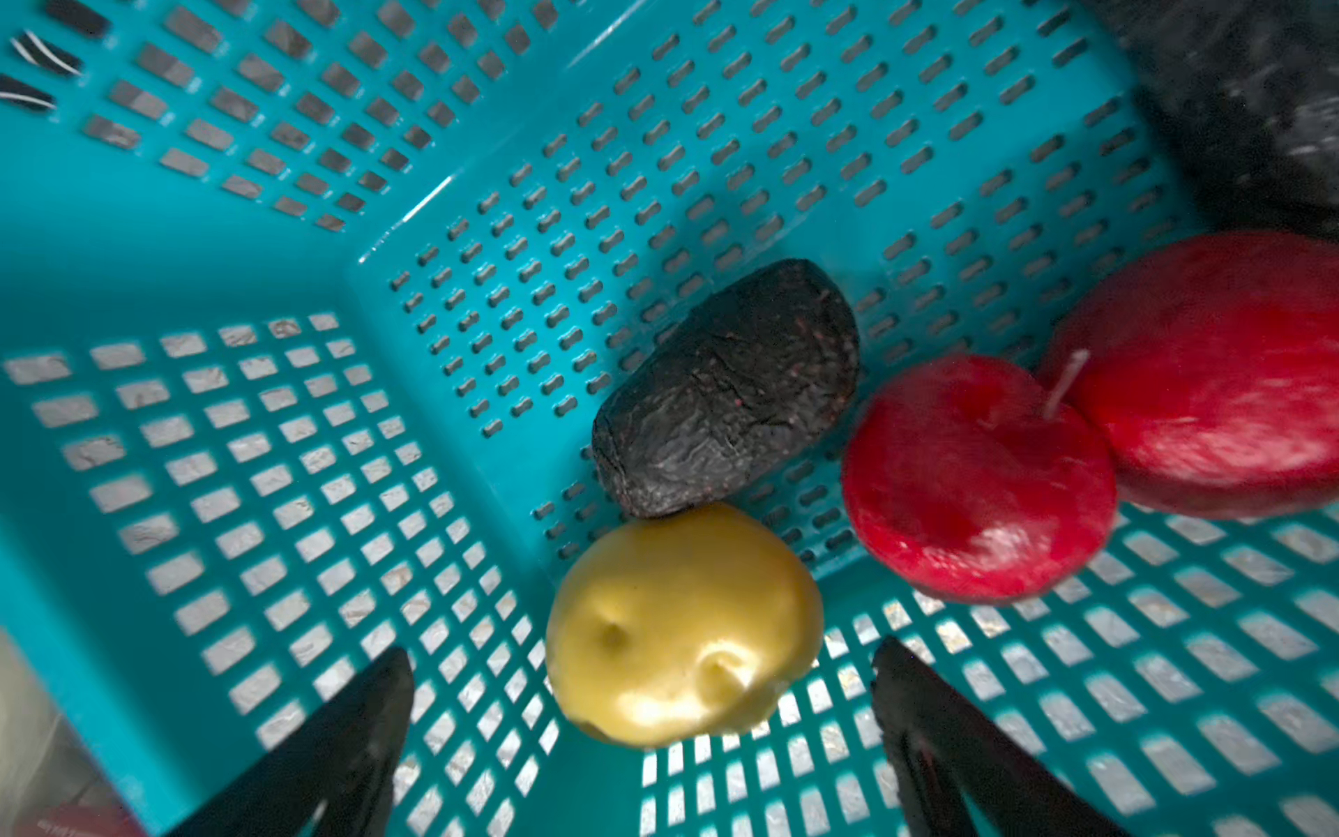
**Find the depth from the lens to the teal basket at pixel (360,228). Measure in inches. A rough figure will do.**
7 in.

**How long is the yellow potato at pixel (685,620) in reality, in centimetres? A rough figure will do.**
8 cm.

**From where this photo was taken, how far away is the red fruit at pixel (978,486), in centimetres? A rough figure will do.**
11 cm.

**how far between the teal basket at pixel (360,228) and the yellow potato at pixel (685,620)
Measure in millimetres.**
164 mm.

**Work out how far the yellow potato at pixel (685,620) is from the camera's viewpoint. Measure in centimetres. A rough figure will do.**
13 cm.

